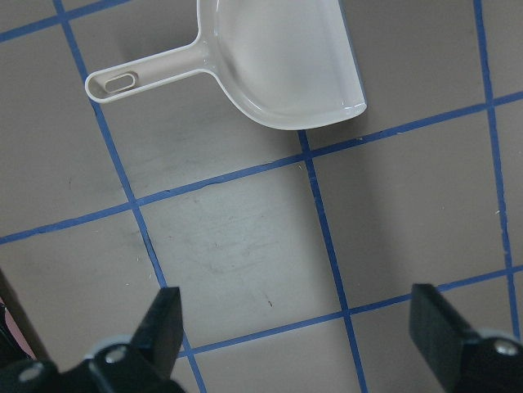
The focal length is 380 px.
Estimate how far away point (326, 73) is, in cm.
46.9
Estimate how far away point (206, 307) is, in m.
0.55
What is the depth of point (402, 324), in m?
0.56
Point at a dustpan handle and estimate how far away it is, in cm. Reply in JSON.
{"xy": [113, 83], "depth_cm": 38.5}
